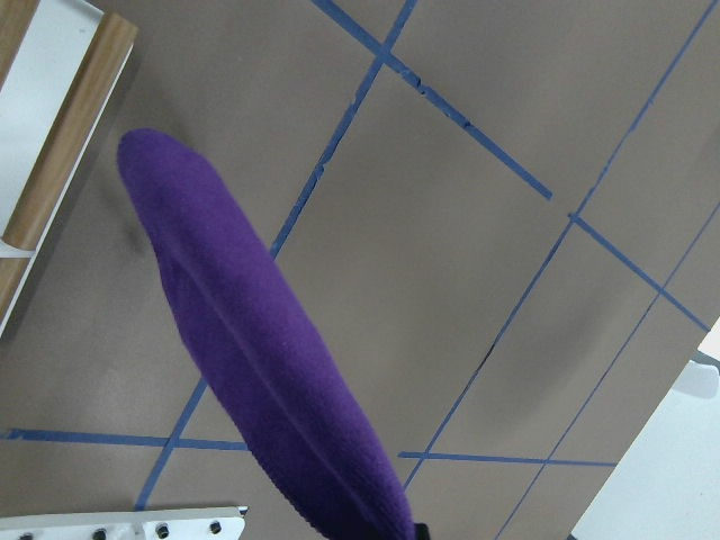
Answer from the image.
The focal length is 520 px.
Hey, which is nearer the camera, the spot at pixel (99, 424) or the spot at pixel (449, 510)? Tell me briefly.
Answer:
The spot at pixel (99, 424), by the look of it.
If I'm looking through this camera, how far away is the spot at pixel (322, 90)? Use cm. Answer in a sentence.
Answer:
Its depth is about 42.2 cm.
The spot at pixel (335, 111) from the spot at pixel (322, 90), distance? Use cm. Answer in a sentence.
Answer:
I'd say 2.2 cm.
Taking 80 cm as the threshold, is the spot at pixel (656, 367) beyond it from the camera? Write 1 for yes and 0 for no.
Answer:
1
